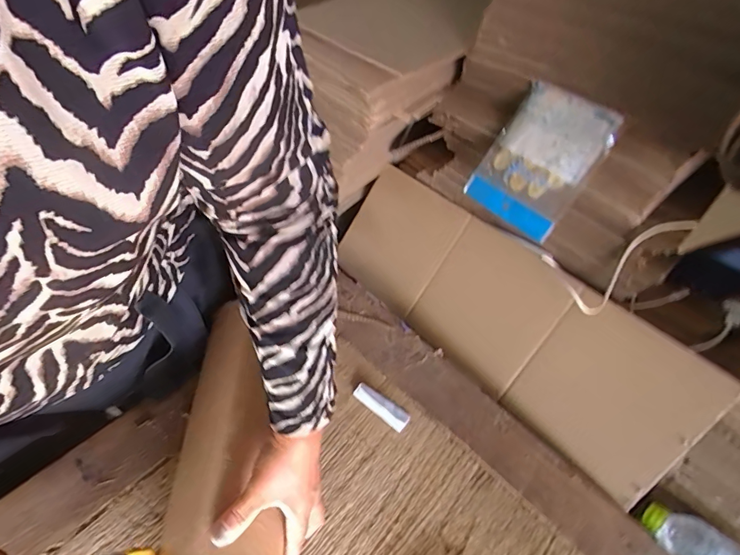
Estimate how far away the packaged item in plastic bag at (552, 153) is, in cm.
55.6
